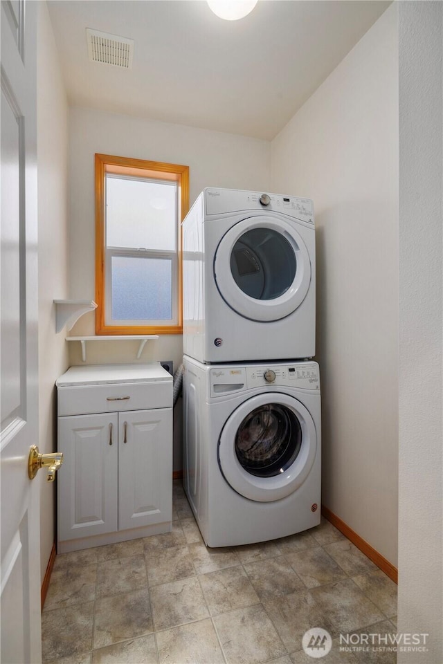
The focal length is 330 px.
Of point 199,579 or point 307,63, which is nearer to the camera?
point 199,579

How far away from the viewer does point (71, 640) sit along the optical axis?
1232mm

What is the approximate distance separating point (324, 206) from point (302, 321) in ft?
2.49

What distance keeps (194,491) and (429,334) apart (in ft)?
5.45

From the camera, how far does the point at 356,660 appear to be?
45.9 inches

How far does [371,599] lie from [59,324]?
1943 millimetres

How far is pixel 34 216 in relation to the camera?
0.74 m

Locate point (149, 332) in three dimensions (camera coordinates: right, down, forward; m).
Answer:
(-0.53, 0.00, 2.47)

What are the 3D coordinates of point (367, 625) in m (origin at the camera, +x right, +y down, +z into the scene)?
(0.56, 1.13, 1.29)

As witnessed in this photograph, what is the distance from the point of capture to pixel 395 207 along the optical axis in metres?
1.52

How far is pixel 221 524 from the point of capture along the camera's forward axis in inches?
65.9

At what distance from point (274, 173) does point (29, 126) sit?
2.34 metres

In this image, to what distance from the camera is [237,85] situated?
210cm

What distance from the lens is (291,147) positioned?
2.44 m

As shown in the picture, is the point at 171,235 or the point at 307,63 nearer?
the point at 307,63

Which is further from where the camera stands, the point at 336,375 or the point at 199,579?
the point at 336,375

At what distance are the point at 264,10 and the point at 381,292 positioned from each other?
1.46 metres

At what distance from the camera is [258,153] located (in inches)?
107

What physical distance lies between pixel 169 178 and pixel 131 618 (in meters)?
2.63

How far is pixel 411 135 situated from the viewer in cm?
81

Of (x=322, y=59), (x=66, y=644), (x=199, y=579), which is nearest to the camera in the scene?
(x=66, y=644)

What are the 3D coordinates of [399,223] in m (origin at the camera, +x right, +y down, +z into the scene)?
(0.45, -0.28, 0.85)

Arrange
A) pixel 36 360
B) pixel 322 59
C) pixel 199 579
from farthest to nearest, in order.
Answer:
pixel 322 59 → pixel 199 579 → pixel 36 360
